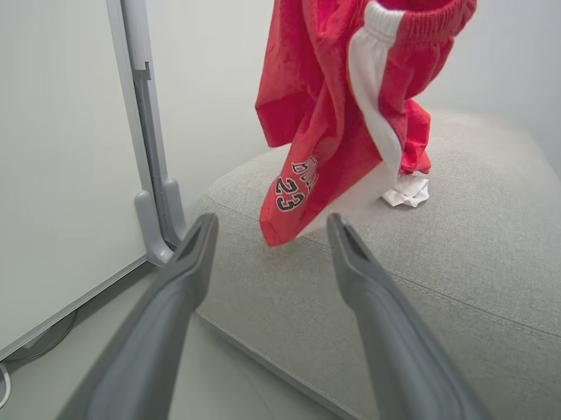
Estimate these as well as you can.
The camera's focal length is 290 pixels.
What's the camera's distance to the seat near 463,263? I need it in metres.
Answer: 0.287 m
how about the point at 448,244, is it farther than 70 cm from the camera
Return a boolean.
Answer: false
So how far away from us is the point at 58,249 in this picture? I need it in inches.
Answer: 19.9 in
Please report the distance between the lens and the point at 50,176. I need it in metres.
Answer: 0.462 m
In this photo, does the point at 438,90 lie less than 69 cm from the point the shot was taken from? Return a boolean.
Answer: false
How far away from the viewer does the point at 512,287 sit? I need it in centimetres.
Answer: 26.4 cm
